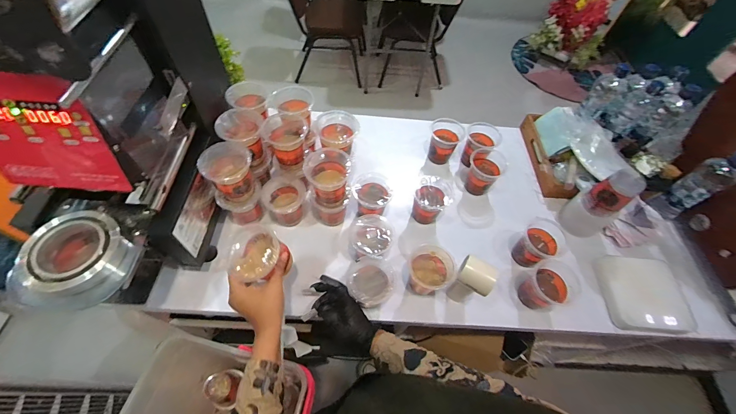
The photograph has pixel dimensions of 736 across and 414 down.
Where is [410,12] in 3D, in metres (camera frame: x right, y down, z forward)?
(0.265, -1.226, 1.969)

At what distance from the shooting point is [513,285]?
2.274ft

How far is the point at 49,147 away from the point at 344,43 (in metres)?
2.150

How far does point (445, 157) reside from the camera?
0.830 meters

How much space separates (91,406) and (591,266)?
47.52 inches

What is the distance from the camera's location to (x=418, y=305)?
2.194 ft

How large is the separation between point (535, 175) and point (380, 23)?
182.3 centimetres

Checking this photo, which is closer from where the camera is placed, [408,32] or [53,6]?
[53,6]

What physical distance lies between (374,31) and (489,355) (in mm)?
2155

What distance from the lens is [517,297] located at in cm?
68.1

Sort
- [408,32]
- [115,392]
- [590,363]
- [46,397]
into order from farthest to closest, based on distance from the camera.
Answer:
[408,32] > [590,363] > [115,392] > [46,397]

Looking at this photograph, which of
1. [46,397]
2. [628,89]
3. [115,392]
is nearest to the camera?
[46,397]

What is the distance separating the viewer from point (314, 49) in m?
2.240

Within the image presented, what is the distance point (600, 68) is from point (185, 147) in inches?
107.44

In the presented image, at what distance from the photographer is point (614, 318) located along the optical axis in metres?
0.655

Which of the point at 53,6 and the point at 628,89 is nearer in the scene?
the point at 53,6

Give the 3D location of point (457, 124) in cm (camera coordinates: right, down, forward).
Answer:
(23.0, -21.3, 80.6)

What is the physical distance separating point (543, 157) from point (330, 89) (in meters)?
1.878

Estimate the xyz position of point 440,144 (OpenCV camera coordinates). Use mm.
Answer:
(187, -159, 802)

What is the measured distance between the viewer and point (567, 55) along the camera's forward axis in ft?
7.599

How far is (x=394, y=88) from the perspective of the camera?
2372 mm

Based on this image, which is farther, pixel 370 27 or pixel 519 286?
pixel 370 27

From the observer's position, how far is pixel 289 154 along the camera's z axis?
2.201 ft
